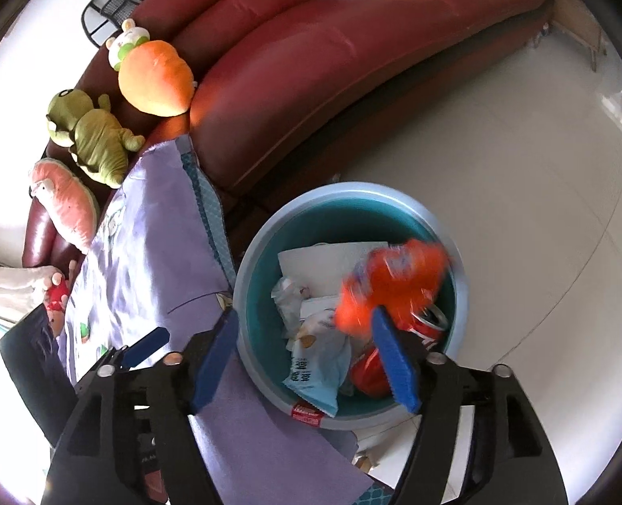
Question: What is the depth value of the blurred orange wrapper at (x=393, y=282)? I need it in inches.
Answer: I'd estimate 6.7 in.

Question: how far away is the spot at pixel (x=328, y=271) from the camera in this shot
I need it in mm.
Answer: The depth is 266 mm.

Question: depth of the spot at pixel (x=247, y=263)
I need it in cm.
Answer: 26.8 cm, roughly.

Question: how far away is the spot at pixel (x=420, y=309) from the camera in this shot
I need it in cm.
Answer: 17.2 cm, roughly.

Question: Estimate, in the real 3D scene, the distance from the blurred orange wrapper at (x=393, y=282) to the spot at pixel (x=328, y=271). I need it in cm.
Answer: The distance is about 10.6 cm.

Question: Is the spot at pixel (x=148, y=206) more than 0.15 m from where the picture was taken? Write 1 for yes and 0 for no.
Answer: 1

